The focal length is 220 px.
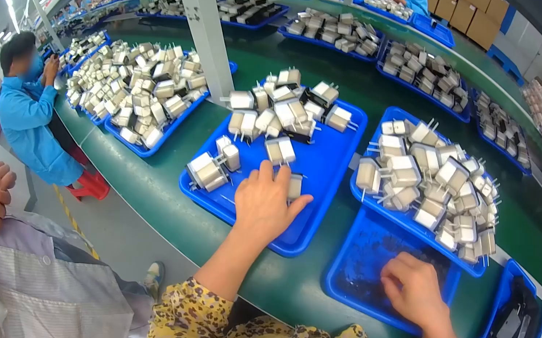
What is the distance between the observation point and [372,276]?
0.307 metres

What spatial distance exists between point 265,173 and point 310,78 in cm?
52.5

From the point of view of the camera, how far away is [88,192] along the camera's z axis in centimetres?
112.9

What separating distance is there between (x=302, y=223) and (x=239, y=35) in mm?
744

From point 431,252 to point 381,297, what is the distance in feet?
0.435

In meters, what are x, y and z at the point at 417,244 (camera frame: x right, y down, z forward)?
(0.268, 0.133, 0.327)

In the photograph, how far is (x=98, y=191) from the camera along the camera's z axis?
1.145 metres

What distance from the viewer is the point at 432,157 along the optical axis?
301 millimetres

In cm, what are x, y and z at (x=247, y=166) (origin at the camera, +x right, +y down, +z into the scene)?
(-4.3, -0.5, 40.5)

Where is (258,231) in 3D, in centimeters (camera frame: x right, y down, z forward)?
(-1.6, 8.1, 28.5)

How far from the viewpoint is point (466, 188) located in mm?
270

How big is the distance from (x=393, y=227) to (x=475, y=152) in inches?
21.62

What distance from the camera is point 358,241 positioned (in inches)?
13.39

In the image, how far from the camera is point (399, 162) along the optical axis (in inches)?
11.70

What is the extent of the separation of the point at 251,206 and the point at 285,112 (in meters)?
0.179

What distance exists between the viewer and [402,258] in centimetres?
25.4

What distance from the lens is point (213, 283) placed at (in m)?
0.270
